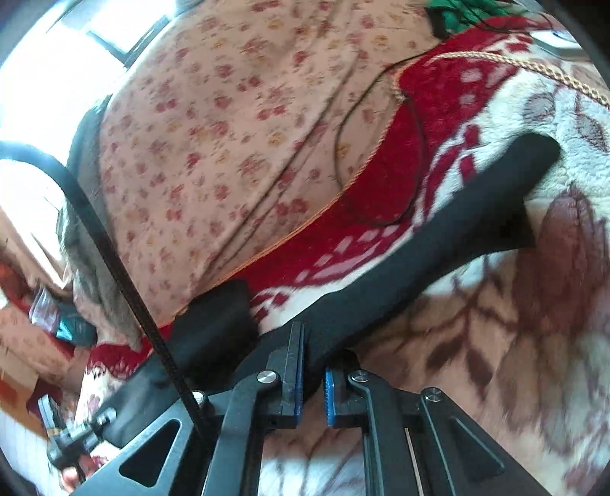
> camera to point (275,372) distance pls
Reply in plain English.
3.1 inches.
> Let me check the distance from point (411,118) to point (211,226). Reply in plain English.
12.9 inches
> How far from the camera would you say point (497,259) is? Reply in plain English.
The depth is 4.9 inches.
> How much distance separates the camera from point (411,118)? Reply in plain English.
I'd say 7.5 inches.
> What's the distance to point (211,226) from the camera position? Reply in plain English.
I'd say 14.2 inches.
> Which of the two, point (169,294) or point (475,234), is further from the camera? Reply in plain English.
Point (169,294) sits farther back.
